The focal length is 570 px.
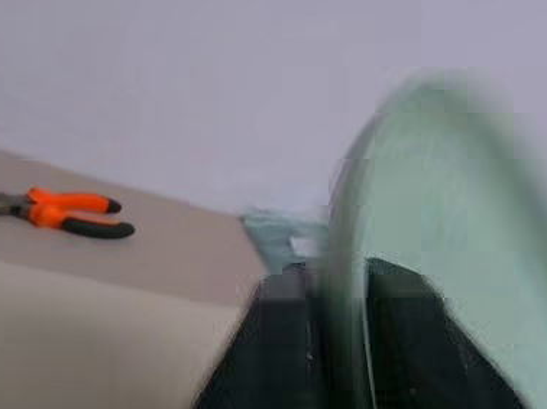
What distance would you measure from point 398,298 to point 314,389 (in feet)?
0.061

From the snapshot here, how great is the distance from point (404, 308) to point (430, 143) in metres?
0.097

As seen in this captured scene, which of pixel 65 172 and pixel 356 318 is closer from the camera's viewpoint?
pixel 356 318

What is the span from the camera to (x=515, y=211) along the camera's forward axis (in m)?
0.198

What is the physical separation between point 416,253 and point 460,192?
0.128 ft

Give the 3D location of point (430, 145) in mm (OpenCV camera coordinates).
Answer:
(44, -17, 160)

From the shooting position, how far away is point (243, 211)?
701 mm

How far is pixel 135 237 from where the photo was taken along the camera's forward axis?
1.766 ft

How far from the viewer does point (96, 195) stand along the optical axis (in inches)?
20.90

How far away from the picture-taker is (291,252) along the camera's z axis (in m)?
0.652

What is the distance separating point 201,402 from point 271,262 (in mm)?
560

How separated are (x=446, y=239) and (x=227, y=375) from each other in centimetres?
11.5

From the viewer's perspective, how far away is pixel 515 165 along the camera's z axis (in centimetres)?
19.7

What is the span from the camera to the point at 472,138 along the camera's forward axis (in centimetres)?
18.0

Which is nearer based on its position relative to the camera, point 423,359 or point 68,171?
point 423,359

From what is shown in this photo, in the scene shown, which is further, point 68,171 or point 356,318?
point 68,171

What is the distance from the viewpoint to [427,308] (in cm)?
7.2

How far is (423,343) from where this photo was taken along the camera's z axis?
0.222 feet

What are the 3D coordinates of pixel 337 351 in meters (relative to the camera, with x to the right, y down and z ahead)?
(0.009, 0.020, 0.077)

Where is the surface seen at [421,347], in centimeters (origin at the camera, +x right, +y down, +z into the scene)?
(1.8, 1.7, 6.7)
